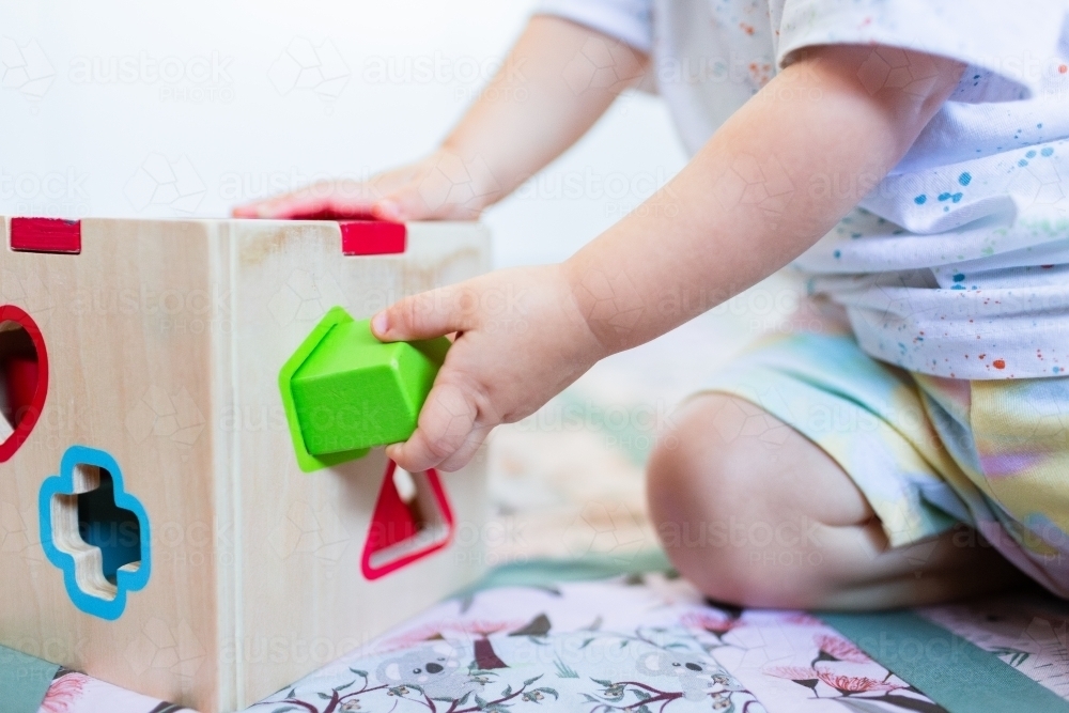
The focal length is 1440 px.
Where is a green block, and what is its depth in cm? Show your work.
Pixel: (354, 390)
Edges: (290, 429), (446, 339)
Size in the image = √((446 − 290)² + (429 − 339)²) = 180 px
Actual size ≈ 5.0 cm
Depth = focal length × actual size ÷ size in the image = 1440 × 5.0 ÷ 180 = 40.0 cm
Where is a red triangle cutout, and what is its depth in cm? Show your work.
Pixel: (404, 525)
Edges: (367, 577), (437, 474)
Size in the image = √((437 − 367)² + (577 − 474)²) = 125 px
Actual size ≈ 4.0 cm
Depth = focal length × actual size ÷ size in the image = 1440 × 4.0 ÷ 125 = 46.1 cm
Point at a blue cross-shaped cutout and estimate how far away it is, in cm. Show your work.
Pixel: (91, 538)
Edges: (74, 446), (114, 617)
Size in the image = √((114 − 74)² + (617 − 446)²) = 176 px
Actual size ≈ 5.0 cm
Depth = focal length × actual size ÷ size in the image = 1440 × 5.0 ÷ 176 = 40.9 cm
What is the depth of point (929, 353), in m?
0.45
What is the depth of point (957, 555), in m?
0.49
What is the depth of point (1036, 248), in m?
0.43
